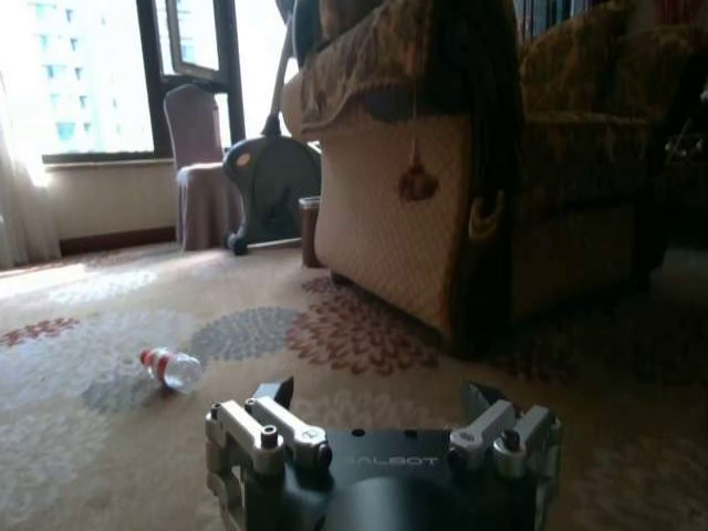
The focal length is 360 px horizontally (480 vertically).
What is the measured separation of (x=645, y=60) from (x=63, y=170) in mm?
3206

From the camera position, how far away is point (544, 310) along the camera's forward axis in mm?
1011

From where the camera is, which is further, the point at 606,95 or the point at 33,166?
the point at 33,166

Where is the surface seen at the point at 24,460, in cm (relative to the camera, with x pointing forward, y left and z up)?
(65.4, 60.7, -26.3)

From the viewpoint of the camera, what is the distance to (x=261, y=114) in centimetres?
315.1

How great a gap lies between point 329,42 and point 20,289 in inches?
69.50

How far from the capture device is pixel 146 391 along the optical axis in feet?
2.756

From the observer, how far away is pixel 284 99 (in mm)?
1399

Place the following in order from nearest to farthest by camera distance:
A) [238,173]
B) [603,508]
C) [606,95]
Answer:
[603,508]
[606,95]
[238,173]

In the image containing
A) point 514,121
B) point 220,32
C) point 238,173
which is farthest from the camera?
point 220,32

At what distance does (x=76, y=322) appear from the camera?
1.283 meters

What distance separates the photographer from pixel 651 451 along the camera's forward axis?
0.581 metres

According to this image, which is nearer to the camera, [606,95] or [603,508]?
[603,508]

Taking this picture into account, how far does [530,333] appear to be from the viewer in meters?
0.975

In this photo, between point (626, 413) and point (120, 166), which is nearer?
point (626, 413)

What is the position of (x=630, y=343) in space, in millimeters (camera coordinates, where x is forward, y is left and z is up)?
(893, -681, -141)

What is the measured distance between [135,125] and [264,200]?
130.9 centimetres

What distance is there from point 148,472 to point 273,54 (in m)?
3.034

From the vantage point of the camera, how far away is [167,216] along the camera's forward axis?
9.064ft

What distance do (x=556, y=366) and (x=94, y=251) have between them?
288.8cm

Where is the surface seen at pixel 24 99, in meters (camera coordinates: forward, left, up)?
(2.377, 2.206, 0.841)

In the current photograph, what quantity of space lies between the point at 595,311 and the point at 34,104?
3334mm

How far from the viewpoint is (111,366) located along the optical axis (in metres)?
0.965
